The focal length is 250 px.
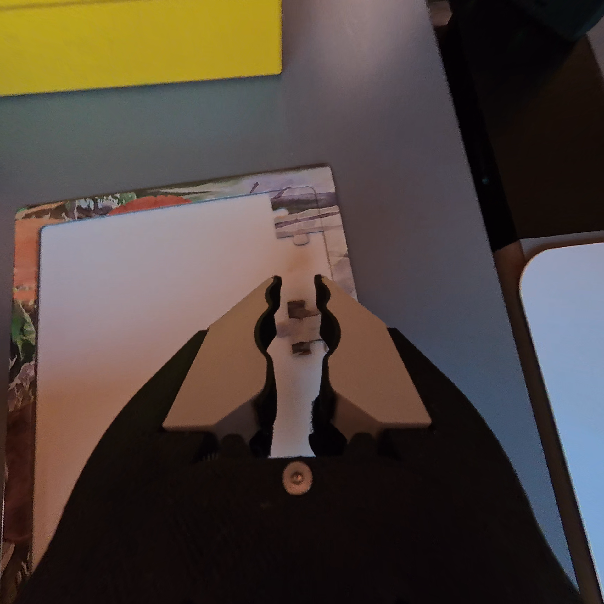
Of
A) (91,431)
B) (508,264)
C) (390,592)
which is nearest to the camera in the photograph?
(390,592)

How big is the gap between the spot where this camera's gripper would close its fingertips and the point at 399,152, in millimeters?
121

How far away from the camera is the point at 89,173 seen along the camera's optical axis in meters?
0.178

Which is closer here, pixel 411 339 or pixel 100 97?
pixel 411 339

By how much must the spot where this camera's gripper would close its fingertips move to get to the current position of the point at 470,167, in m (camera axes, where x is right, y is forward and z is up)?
(0.126, 0.034, 0.086)

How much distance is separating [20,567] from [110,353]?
0.117m

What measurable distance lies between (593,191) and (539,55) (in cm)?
11.6

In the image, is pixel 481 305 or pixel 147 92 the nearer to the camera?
pixel 481 305

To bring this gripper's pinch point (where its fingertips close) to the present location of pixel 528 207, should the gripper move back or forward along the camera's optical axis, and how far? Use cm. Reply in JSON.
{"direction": "forward", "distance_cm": 2.0}

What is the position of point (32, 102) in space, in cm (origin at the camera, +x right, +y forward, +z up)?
(-20.0, 18.8, 14.8)

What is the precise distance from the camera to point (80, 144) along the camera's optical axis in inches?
7.17

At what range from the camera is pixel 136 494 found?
51 millimetres

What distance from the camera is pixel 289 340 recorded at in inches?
6.22

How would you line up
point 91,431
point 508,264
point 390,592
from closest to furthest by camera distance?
point 390,592 → point 91,431 → point 508,264

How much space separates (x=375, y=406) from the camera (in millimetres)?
68

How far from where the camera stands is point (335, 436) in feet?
0.485

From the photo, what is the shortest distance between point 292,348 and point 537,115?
0.244 m

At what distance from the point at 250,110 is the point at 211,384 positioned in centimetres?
20.1

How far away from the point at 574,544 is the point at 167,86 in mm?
392

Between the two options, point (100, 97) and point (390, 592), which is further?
point (100, 97)

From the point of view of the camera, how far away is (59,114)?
186 millimetres

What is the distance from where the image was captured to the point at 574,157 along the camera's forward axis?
7.05 inches

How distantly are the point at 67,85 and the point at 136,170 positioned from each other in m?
0.086

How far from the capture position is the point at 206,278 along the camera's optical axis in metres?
0.165

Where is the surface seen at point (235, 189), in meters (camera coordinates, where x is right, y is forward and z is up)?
(-0.046, 0.176, 0.078)

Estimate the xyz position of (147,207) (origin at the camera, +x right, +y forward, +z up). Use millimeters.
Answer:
(-106, 174, 65)

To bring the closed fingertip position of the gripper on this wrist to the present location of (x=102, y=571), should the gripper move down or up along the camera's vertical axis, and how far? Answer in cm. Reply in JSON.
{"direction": "down", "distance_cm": 5.5}
